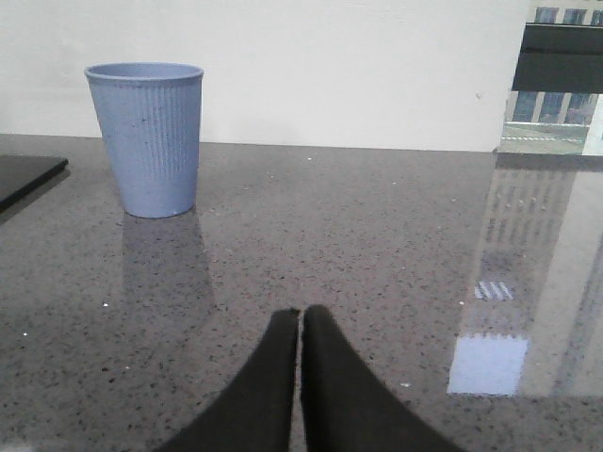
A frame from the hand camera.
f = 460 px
Question: closest to cam between the pale blue ribbed cup at (146,137) and the surface at (57,374)?
[A] the pale blue ribbed cup at (146,137)
[B] the surface at (57,374)
Answer: B

Question: closest to cam between the surface at (399,146) and the surface at (382,269)?
[A] the surface at (382,269)
[B] the surface at (399,146)
Answer: A

Question: closest to cam between the surface at (570,281) and the surface at (60,95)?
[A] the surface at (60,95)
[B] the surface at (570,281)
Answer: B

Question: closest to cam between the surface at (200,23) and the surface at (440,411)?
[A] the surface at (200,23)
[B] the surface at (440,411)
Answer: B

